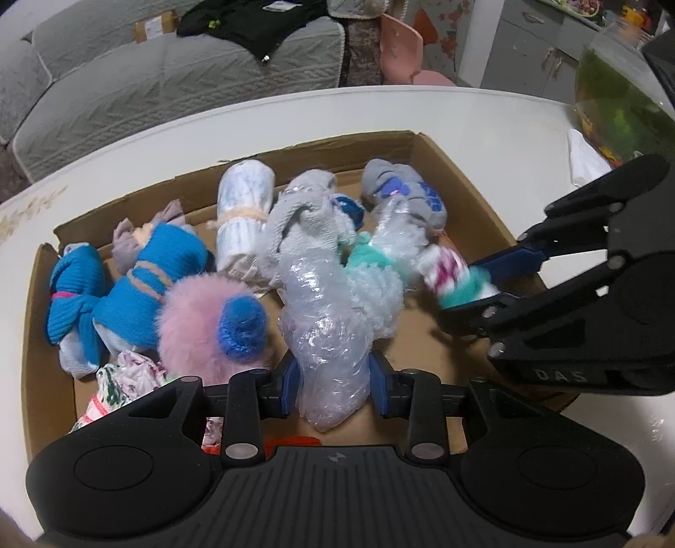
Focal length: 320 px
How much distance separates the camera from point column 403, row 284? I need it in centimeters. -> Approximately 16.7 cm
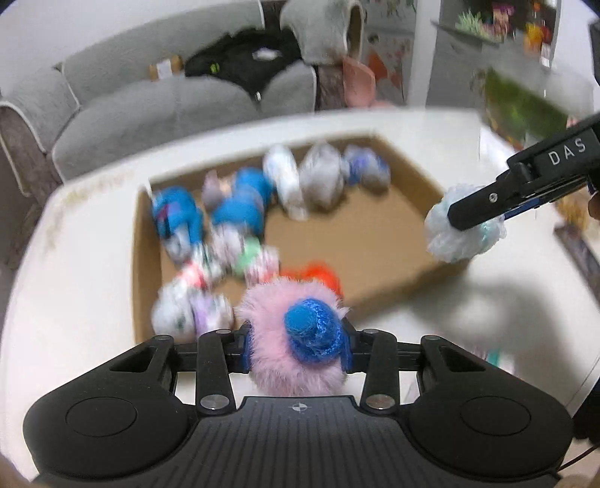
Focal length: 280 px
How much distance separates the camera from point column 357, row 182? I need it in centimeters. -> Approximately 33.4 cm
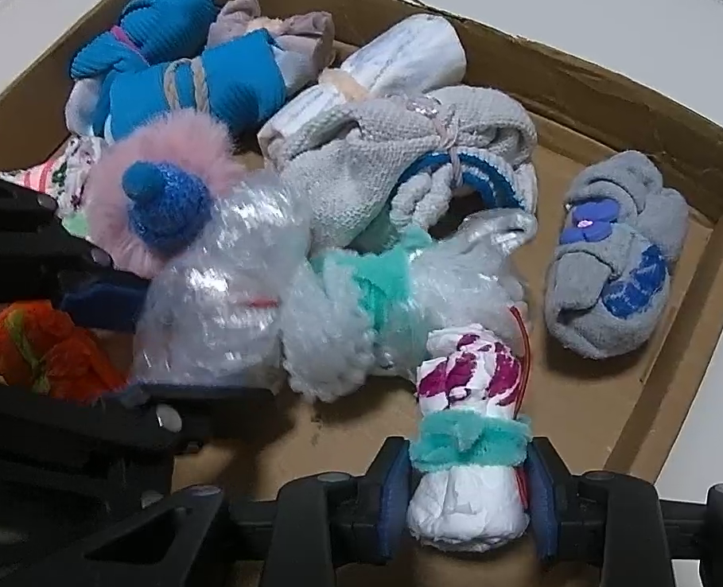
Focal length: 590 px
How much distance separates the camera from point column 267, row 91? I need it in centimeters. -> Approximately 21.9 cm
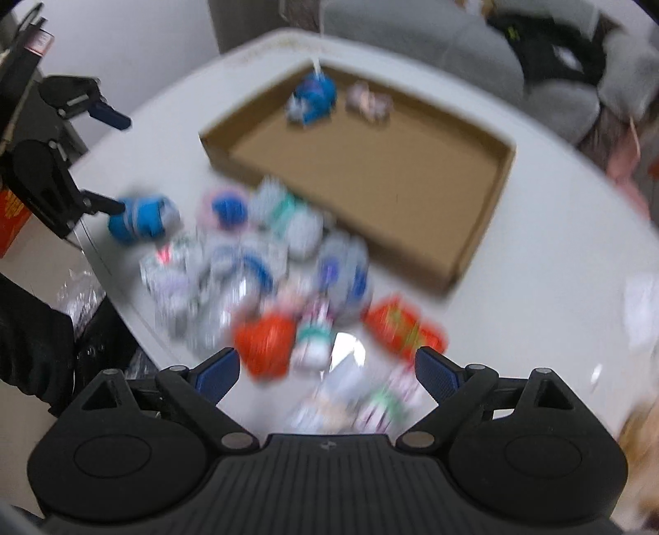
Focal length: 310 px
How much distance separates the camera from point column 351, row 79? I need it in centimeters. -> Approximately 34.6 cm
